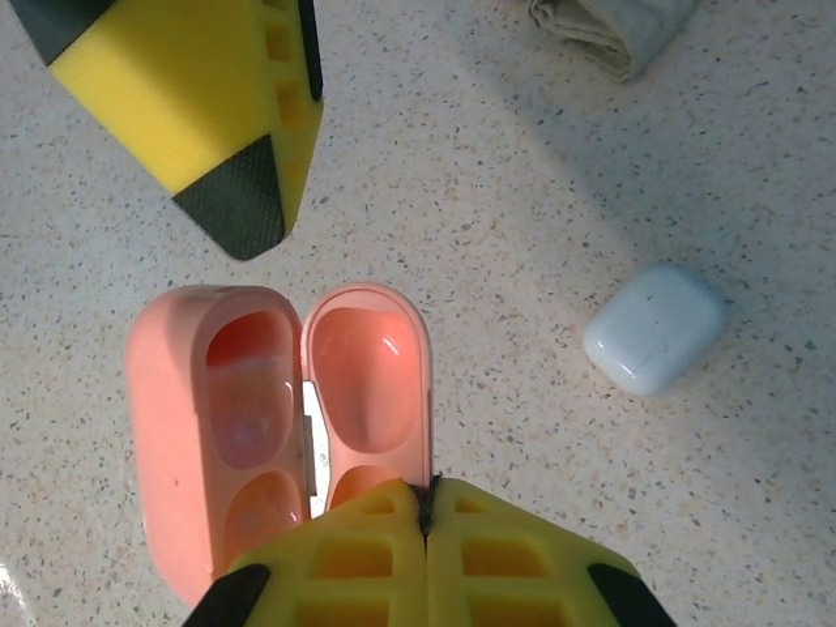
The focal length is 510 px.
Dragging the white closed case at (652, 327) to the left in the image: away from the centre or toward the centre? Toward the centre.
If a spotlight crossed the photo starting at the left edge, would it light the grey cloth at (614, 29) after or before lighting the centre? After.
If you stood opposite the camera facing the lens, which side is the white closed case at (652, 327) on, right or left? Left.
